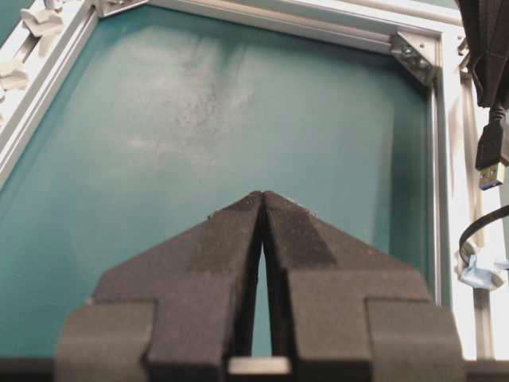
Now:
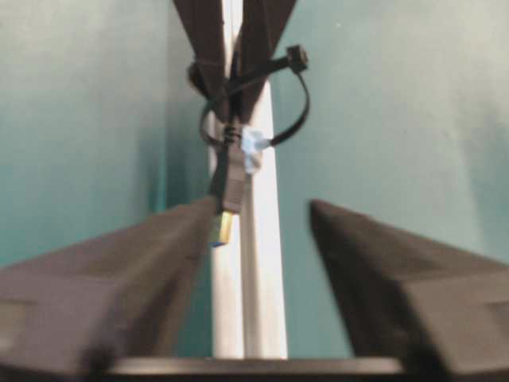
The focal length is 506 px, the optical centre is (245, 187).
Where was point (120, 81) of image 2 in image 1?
[349, 183]
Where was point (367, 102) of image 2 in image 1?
out of view
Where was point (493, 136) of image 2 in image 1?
out of view
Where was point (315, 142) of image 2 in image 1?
out of view
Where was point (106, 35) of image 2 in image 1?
[338, 142]
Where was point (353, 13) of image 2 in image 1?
out of view
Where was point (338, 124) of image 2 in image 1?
out of view
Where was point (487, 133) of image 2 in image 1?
out of view
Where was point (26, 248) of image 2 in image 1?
[258, 314]
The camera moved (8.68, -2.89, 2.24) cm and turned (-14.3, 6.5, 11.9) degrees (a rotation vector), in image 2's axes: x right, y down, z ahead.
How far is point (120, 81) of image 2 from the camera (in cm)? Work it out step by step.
In image 1: (349, 183)
Lens distortion: small
Without the rotation = (349, 183) rotated by (14.3, -6.5, -11.9) degrees = (277, 39)
Shift in x = 277 - 120 = 157 px
Pixels from centre = 277 - 245 = 32 px
Depth = (focal length * move right - pixels from centre * move ahead) / shift = (506 * 8.68 - 32 * 2.24) / 157 = (4392.08 - 71.68) / 157 = 4320.4 / 157 = 27.5 cm
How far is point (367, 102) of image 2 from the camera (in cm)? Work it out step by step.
In image 1: out of view, so can't triangulate
Depth by eye ≈ 28.8 cm
